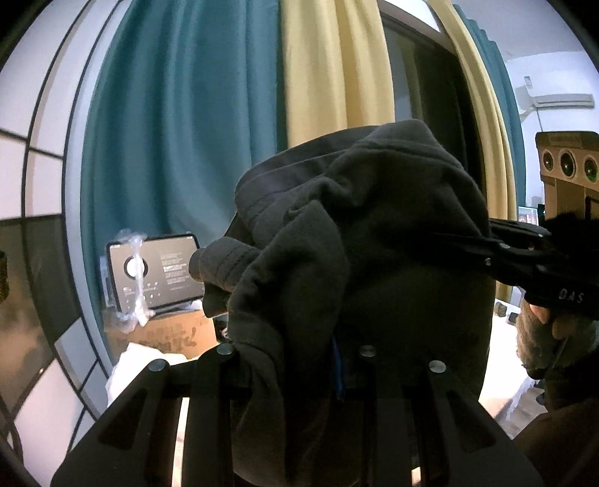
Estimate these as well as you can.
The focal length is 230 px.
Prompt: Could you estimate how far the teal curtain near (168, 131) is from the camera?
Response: 45.1 centimeters

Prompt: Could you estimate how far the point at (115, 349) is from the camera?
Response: 31.7 centimeters

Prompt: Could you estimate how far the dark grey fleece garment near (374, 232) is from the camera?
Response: 10.8 centimeters

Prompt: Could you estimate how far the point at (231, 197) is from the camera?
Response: 54.5 centimeters

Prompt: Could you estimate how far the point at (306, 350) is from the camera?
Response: 8.5 centimeters

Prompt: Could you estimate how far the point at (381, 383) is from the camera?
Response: 6.2 centimeters

